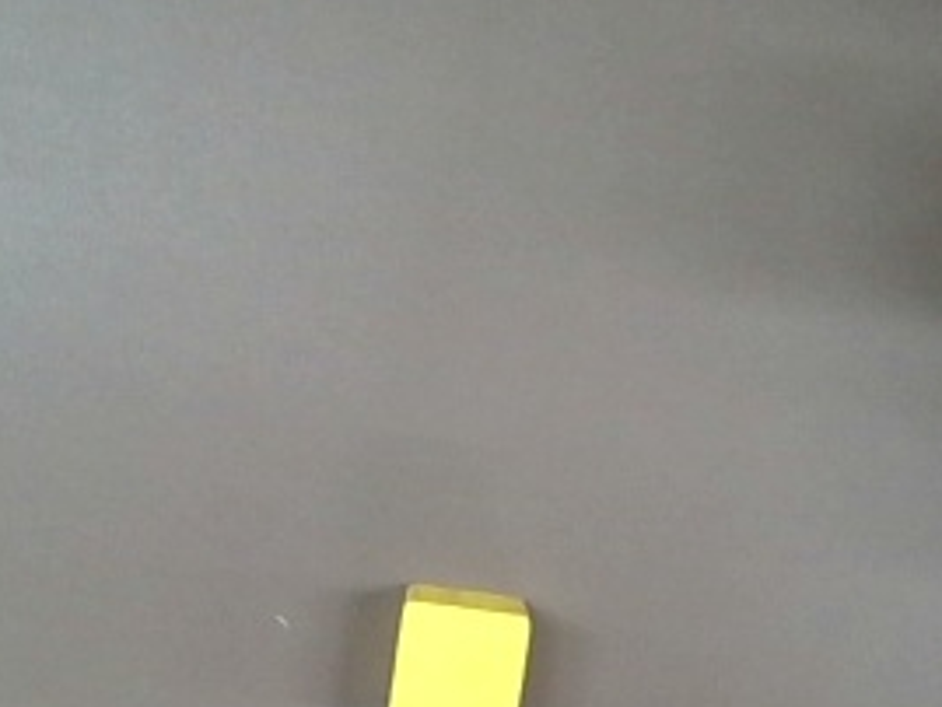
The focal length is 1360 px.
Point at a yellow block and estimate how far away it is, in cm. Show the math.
Position in the image: (467, 638)
Edges: (396, 652), (524, 670)
Apparent size = √((524 - 396)² + (670 - 652)²) = 129 px
Real size ≈ 5.0 cm
Depth = focal length · real size / apparent size = 1360 · 5.0 / 129 = 52.7 cm
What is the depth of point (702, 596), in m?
0.568
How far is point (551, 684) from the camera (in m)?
0.574
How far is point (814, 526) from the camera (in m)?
0.563
